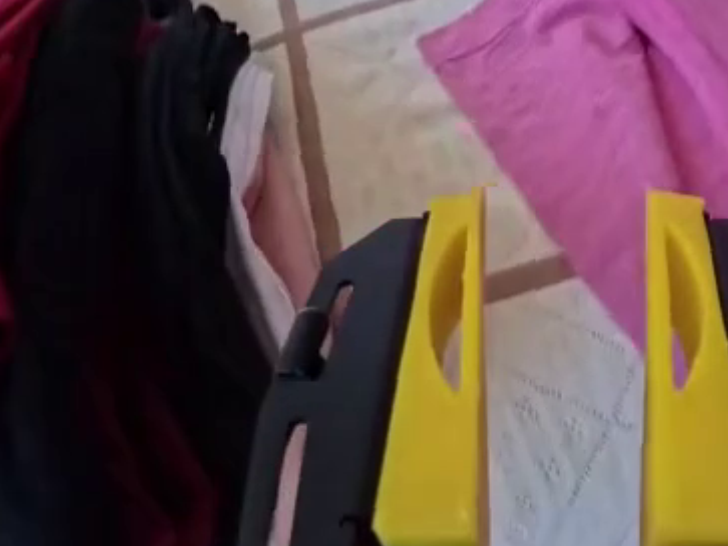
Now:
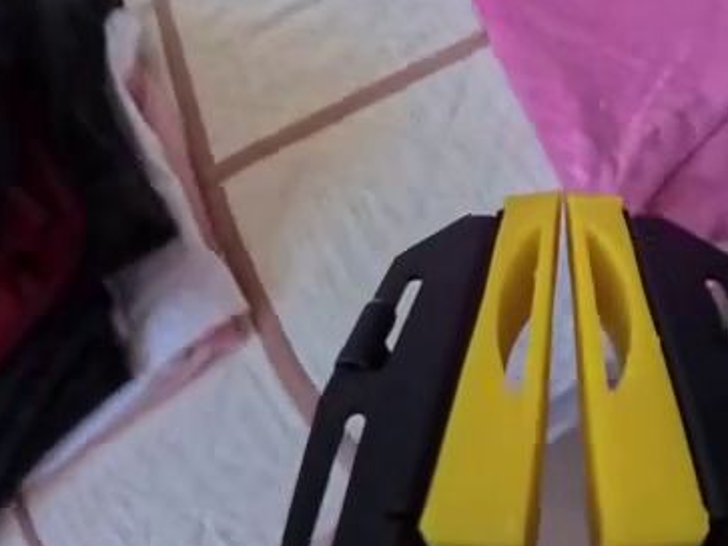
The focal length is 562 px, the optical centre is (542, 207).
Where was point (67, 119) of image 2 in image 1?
[177, 332]
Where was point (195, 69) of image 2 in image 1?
[333, 160]
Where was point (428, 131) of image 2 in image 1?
[622, 338]
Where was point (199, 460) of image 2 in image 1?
out of view
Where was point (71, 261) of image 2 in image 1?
out of view
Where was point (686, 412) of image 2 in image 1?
on the gripper
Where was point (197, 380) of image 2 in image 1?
out of view
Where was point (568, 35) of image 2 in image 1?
out of view
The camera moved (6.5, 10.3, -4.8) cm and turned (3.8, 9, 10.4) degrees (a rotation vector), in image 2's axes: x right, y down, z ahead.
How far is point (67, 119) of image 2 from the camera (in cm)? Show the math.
Match in image 1: (177, 332)
Lens distortion: too large to triangulate
Depth ≈ 17.3 cm
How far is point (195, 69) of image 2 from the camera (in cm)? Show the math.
Match in image 1: (333, 160)
Lens distortion: too large to triangulate
Depth ≈ 30.4 cm
